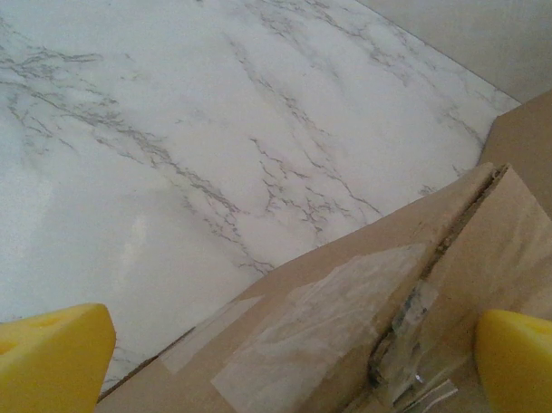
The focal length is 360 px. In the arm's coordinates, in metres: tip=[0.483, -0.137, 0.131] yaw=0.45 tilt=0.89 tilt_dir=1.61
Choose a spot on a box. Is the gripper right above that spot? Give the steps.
Box: at (369, 316)
Going straight down, the gripper lands at: (292, 326)
Offset right in the image ≈ 0.006 m
Offset up in the image ≈ 0.003 m
Image right, in the arm's axes = (cos(yaw), sin(yaw)) = (cos(0.45), sin(0.45)) = (0.900, 0.435)
Image up, in the arm's axes = (-sin(yaw), cos(yaw)) = (-0.435, 0.900)
Move = offset right * image right + offset up * image up = 0.006 * (0.900, 0.435) + 0.003 * (-0.435, 0.900) = (0.004, 0.005) m
New position = tip + move = (0.483, -0.137) + (0.004, 0.005) = (0.487, -0.132) m
Distance to move = sqrt(0.004^2 + 0.005^2) = 0.006 m
Lined up (within 0.02 m)? 0.006 < 0.02, so yes
